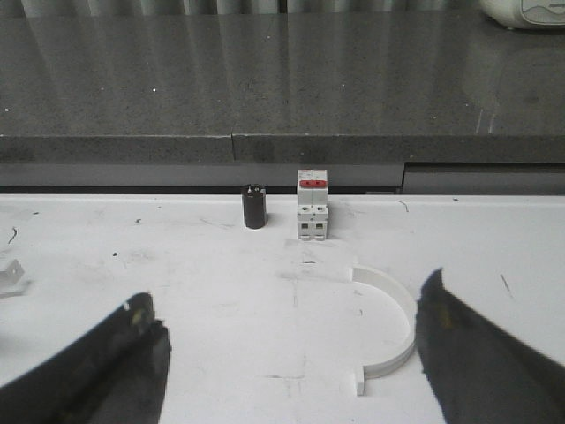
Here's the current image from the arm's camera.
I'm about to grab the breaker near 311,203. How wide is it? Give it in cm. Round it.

About 4cm.

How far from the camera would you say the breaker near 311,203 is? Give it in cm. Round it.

About 52cm.

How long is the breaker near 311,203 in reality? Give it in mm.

About 83mm.

